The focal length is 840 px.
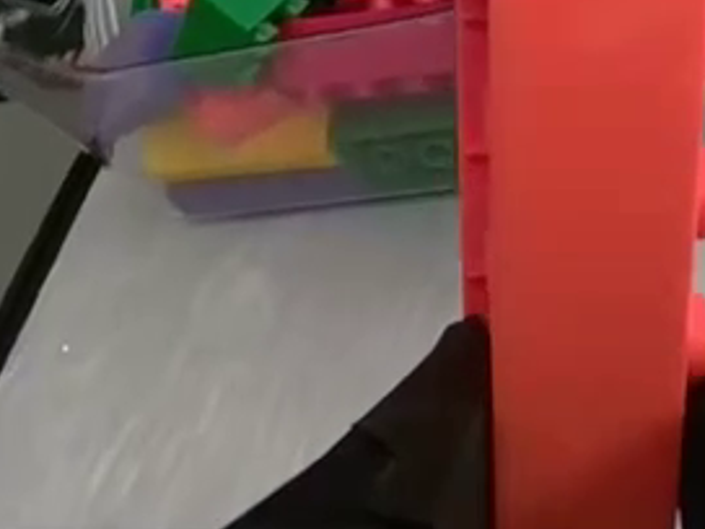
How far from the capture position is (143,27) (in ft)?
0.912

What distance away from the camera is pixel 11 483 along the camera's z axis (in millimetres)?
308

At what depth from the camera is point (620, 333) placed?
0.083 m

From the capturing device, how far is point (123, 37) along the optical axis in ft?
0.944

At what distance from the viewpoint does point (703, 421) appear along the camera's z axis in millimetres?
83

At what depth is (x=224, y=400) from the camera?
0.943 ft

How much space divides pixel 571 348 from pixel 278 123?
0.674 feet

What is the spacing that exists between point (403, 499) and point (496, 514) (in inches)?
1.25

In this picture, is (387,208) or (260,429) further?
(387,208)

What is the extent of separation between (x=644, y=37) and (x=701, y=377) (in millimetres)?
36

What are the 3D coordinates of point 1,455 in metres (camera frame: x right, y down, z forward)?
(-0.119, 0.065, 0.317)

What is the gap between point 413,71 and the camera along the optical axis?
246mm

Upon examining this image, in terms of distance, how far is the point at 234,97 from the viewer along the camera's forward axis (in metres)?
0.269

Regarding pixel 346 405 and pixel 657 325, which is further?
pixel 346 405

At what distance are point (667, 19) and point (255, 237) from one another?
0.258 m

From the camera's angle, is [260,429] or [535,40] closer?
[535,40]

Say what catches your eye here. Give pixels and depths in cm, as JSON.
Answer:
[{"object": "long orange-red studded plastic brick", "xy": [579, 247], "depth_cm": 8.1}]

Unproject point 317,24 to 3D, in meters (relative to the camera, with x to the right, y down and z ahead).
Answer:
(-0.010, -0.070, 0.248)
